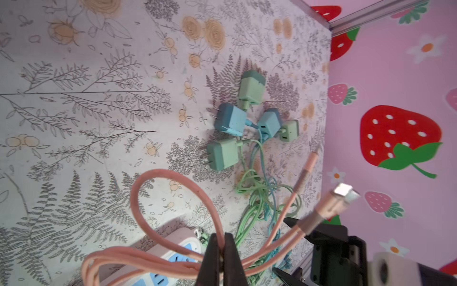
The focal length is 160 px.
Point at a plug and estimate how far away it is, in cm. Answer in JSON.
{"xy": [253, 79], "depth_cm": 27.5}
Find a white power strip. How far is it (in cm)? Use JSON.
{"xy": [183, 236], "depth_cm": 23.1}
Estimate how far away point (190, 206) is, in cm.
25.9
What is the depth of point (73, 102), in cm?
16.1
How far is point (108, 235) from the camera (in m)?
0.192
